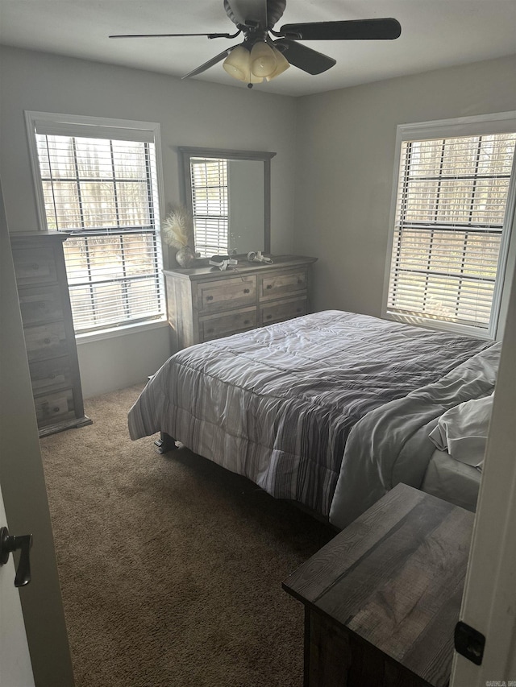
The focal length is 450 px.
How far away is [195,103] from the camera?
407 cm

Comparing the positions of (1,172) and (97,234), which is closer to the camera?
(1,172)

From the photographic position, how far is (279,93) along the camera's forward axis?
15.1 ft

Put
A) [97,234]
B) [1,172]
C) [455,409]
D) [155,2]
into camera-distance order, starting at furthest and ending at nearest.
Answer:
[97,234], [1,172], [155,2], [455,409]

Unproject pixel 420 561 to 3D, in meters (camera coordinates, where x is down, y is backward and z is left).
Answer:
(0.56, -1.16, -0.41)

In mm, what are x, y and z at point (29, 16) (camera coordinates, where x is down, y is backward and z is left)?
(-1823, -2533, 1273)

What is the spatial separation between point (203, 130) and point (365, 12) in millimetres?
1957

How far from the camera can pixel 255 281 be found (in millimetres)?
4324

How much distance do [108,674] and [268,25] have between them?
9.53 ft

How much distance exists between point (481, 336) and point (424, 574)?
10.7 ft

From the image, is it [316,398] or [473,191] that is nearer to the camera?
[316,398]

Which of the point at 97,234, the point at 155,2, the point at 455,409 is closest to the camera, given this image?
the point at 455,409

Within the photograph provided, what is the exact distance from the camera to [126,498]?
2.54 metres

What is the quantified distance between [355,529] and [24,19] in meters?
3.13

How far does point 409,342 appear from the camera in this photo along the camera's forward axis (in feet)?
9.62

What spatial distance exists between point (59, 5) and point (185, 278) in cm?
198

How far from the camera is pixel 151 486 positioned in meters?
2.65

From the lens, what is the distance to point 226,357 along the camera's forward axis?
2.68 metres

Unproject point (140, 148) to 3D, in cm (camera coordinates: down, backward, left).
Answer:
(-165, -384, 99)

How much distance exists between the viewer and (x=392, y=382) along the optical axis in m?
2.29

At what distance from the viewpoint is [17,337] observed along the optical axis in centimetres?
112

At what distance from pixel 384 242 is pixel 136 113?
2483 mm
